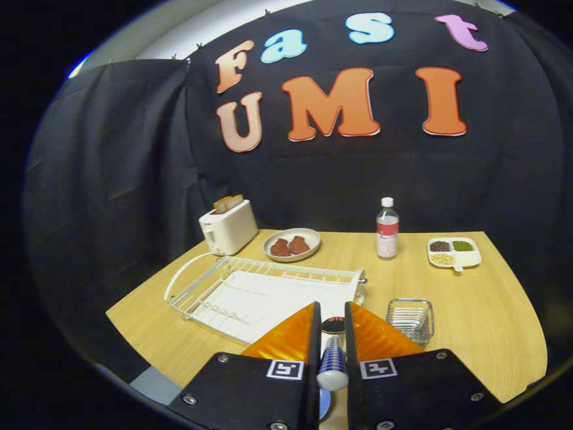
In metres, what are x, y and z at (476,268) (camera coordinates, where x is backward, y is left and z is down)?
(-0.355, -0.453, 0.154)

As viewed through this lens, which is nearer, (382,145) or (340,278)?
(340,278)

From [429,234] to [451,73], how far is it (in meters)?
0.63

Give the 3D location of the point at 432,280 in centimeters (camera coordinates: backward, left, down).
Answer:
(-38.2, -32.0, 17.5)

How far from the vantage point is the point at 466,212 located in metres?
0.54

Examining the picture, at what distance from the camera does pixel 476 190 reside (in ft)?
1.64

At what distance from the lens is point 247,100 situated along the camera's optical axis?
0.80 metres

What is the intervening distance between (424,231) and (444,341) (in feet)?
1.70

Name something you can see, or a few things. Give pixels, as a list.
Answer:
- spoon (332, 364)

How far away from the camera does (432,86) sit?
43.5 cm

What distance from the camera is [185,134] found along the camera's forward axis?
1.00 m

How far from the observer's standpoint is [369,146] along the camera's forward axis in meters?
0.64

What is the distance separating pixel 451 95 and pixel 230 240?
890 mm

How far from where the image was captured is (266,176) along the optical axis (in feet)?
2.97

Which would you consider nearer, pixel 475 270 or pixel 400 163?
pixel 475 270

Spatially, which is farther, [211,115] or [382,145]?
[211,115]

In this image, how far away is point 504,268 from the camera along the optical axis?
0.30 metres

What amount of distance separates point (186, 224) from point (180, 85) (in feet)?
2.92
